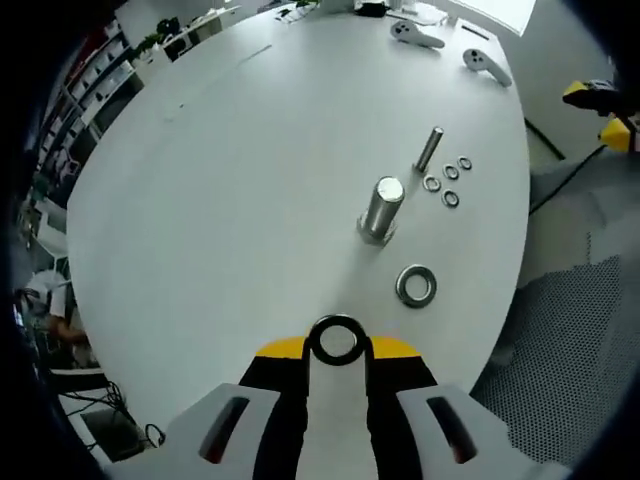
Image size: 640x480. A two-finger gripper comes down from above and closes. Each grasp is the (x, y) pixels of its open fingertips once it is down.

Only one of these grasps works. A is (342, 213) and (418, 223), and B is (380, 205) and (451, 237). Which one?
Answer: A

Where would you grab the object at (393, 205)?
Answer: [[344, 195], [418, 230]]

